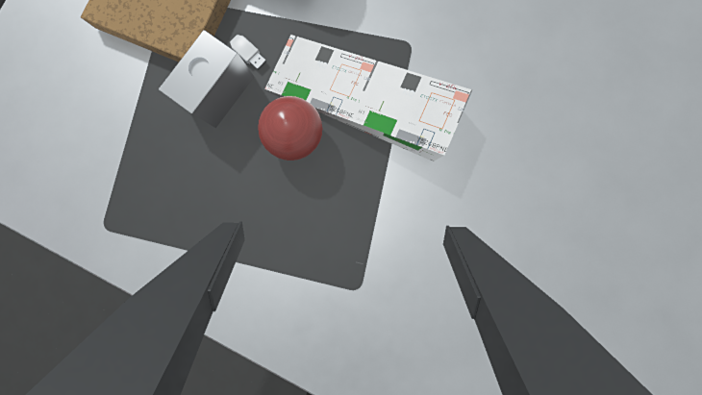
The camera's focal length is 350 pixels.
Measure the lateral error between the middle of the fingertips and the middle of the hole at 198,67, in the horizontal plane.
178 millimeters.
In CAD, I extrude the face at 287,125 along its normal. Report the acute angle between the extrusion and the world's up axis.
8 deg.
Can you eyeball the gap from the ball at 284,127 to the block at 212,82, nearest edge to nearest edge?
41 millimeters.
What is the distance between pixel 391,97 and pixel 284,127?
101 millimeters.
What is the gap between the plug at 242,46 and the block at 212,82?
7 millimeters.
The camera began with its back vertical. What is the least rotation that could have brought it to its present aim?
88 deg.
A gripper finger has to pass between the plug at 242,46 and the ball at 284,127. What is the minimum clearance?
50 millimeters.
